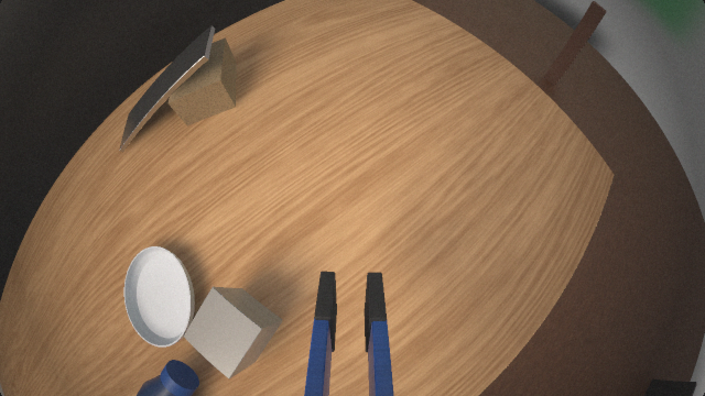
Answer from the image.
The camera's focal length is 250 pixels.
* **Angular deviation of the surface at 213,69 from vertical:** 90 degrees
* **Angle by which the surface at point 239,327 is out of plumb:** 90 degrees
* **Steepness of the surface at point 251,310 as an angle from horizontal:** 90 degrees
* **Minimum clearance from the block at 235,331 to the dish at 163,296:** 1.8 cm
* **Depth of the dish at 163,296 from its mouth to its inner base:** 1.2 cm
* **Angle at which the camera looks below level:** 70 degrees
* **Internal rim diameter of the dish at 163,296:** 8.5 cm
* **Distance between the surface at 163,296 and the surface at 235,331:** 10.6 cm
